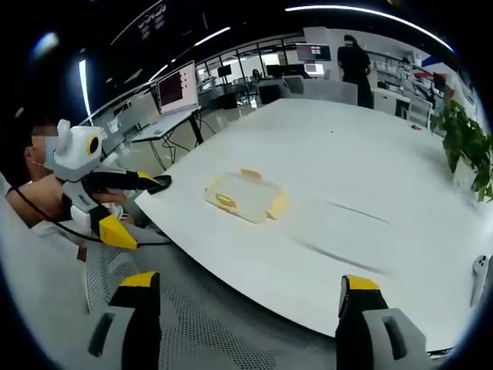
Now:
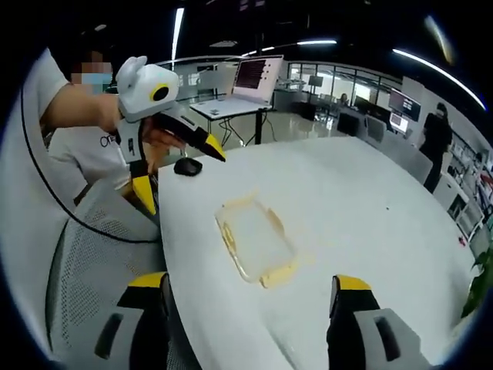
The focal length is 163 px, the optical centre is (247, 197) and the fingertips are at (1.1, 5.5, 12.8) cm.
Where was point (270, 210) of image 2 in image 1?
[243, 170]
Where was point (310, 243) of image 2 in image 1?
[286, 176]
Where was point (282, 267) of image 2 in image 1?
[276, 197]
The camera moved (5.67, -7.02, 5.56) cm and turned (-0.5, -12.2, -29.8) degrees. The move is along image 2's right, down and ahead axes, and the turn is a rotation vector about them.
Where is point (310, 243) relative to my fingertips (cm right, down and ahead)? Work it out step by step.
Same point in image 1: (286, 176)
Lens distortion: too large to triangulate
Depth by eye ≈ 29.3 cm
Right of the camera ≈ 12.3 cm
Down from the camera ≈ 9.1 cm
From the fingertips = (right, down, depth) - fingertips = (12.3, 9.1, 29.3) - (1.1, 5.5, 12.8) = (11.2, 3.6, 16.5) cm
Would the fingertips close on that exact spot? no
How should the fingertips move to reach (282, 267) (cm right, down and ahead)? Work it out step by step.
Same point in image 1: (276, 197)
Lens distortion: too large to triangulate
Depth by eye ≈ 25.7 cm
Right of the camera ≈ 6.1 cm
Down from the camera ≈ 12.0 cm
From the fingertips = (right, down, depth) - fingertips = (6.1, 12.0, 25.7) - (1.1, 5.5, 12.8) = (5.0, 6.5, 12.9) cm
Would the fingertips close on that exact spot? no
